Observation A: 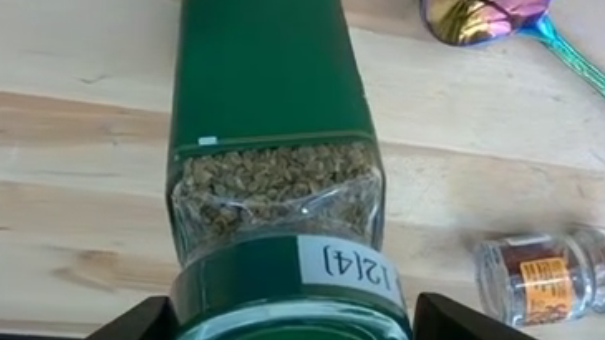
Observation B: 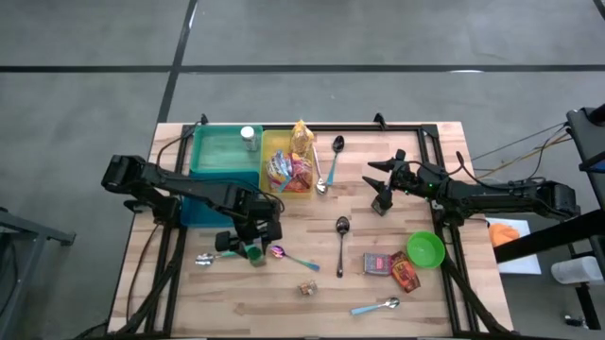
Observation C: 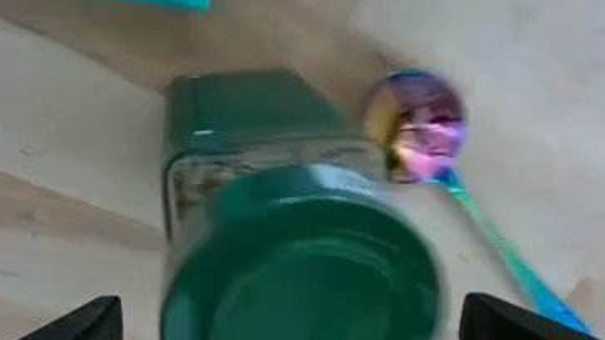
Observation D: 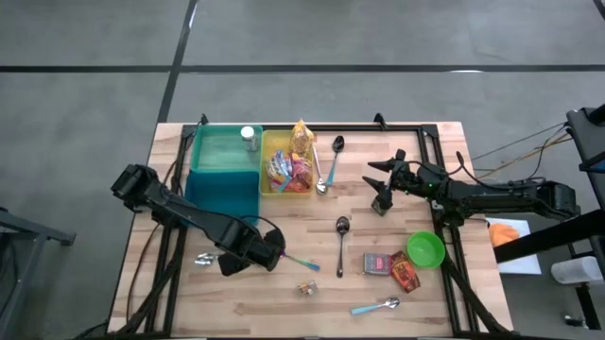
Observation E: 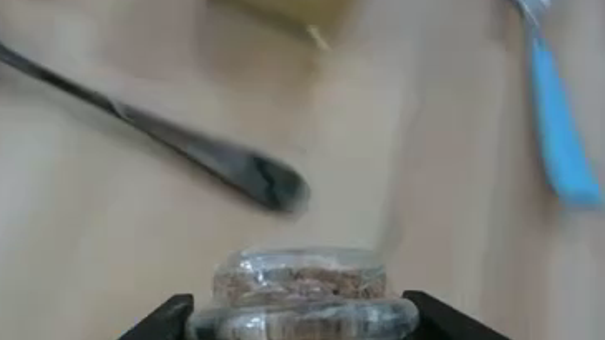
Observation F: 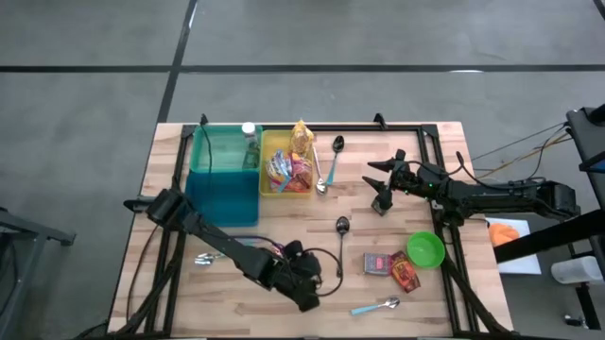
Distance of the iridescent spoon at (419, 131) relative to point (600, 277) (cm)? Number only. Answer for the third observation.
12.1
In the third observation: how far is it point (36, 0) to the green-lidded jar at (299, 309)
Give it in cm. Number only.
12.3
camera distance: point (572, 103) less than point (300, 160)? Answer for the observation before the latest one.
no
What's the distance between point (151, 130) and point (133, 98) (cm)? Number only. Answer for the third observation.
1.1
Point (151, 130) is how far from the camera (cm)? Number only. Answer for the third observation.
16.8
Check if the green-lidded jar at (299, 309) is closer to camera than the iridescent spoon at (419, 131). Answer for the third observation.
yes
